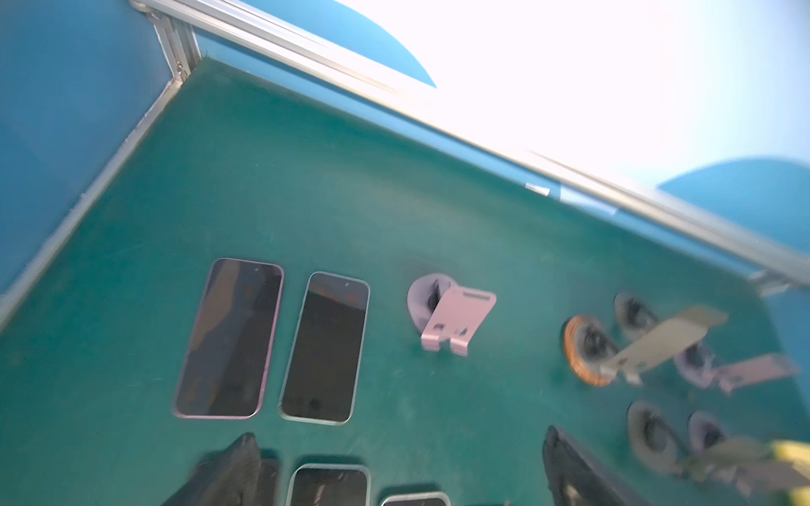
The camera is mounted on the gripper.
How far left or right should I steer the arm to line up with the grey-edged phone @ 324,348? In centimeters, please. No need to be exact. Tell me briefly. -> 8 centimeters to the left.
Work out how far left or right the pink-edged phone @ 228,337 is from the claw. In centimeters, please. No need to be exact. Tell me briefly. -> Should be 17 centimeters to the left.
How far ahead of the fingertips, in the direction they point, is the grey-edged phone @ 324,348? In centimeters, please. No need to be exact. Tell me briefly. -> About 18 centimeters, forward only.
how far forward must the claw go to be level with the pink-edged phone @ 228,337
In centimeters, please. No need to be exact. Tell me briefly. -> Still 17 centimeters.
